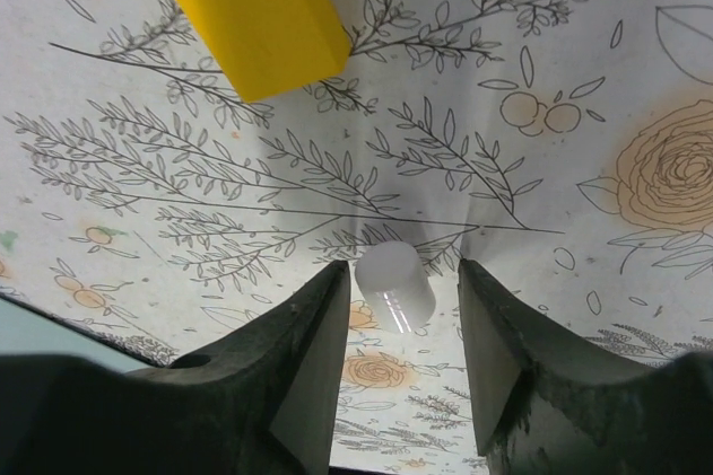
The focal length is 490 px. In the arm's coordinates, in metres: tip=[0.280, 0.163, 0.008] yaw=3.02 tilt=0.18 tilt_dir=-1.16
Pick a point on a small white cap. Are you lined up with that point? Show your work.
Small white cap: at (389, 271)
Where the gripper would land: (403, 269)
Offset right in the picture ≈ -0.003 m
Offset up in the picture ≈ 0.006 m
Picture right, in the arm's axes = (cos(yaw), sin(yaw)) = (cos(3.02), sin(3.02)) = (-0.993, 0.121)
Picture up, in the arm's axes = (-sin(yaw), cos(yaw)) = (-0.121, -0.993)
Move = offset right * picture right + offset up * picture up = -0.003 * (-0.993, 0.121) + 0.006 * (-0.121, -0.993) = (0.002, -0.006) m
New position = tip + move = (0.280, 0.163) + (0.002, -0.006) = (0.282, 0.157) m
Distance to move = sqrt(0.002^2 + (-0.006)^2) = 0.006 m
Lined up (within 0.02 m)? 0.006 < 0.02, so yes
